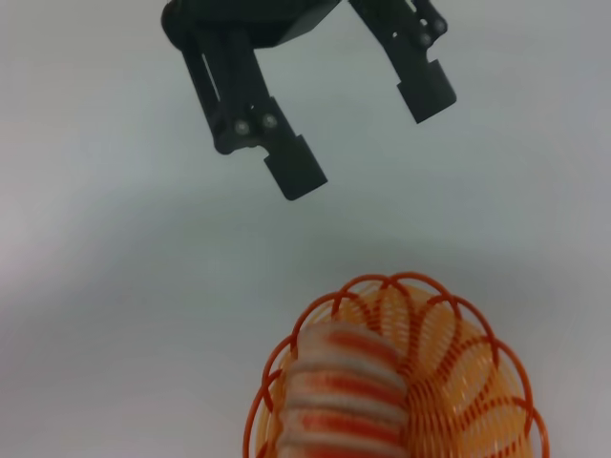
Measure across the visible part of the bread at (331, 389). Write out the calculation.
Actual span ~ 5.9 cm
Edges: (285, 389), (407, 389)
Apparent span = 407 - 285 = 122 px
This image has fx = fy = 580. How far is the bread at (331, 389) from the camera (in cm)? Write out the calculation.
Distance = focal length * actual span / apparent span = 580 * 5.9 / 122 = 28.0 cm
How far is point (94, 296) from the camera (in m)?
0.320
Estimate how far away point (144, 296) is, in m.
0.321
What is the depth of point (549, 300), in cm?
32.9
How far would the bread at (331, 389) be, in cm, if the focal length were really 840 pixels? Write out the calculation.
Distance = focal length * actual span / apparent span = 840 * 5.9 / 122 = 40.6 cm
